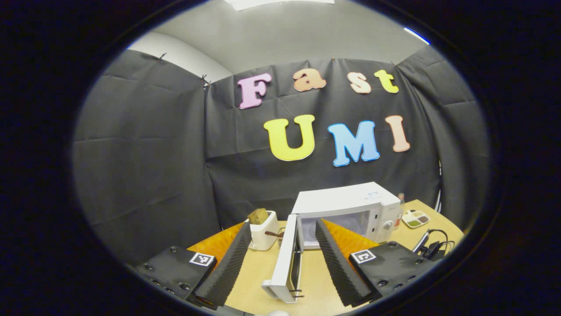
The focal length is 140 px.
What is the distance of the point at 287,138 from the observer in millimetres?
919

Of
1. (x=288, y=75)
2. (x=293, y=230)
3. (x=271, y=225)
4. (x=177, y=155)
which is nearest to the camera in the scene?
(x=293, y=230)

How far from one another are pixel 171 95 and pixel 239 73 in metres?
0.638

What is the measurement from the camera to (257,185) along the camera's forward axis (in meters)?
0.906

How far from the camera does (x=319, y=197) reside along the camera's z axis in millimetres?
615

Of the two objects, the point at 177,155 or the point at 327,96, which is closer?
the point at 177,155

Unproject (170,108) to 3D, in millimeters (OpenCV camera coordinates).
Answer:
(-763, -411, 684)

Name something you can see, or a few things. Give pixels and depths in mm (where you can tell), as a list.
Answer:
- water bottle (401,204)
- white toaster (263,235): 549 mm
- white microwave (350,204): 463 mm
- small divided dish (416,218)

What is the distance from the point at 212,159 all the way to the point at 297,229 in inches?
31.44

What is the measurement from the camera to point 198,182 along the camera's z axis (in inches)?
32.62

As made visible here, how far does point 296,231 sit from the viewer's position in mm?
419

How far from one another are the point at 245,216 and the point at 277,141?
0.649m

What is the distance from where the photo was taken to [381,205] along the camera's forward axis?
1.300 ft

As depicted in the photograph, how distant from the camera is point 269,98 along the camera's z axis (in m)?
0.958

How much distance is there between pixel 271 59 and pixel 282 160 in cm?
193.6

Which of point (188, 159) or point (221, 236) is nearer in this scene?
point (221, 236)

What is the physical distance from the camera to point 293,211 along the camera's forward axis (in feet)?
1.676

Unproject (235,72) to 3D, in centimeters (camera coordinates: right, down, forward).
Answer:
(-77.4, -173.5, 189.1)
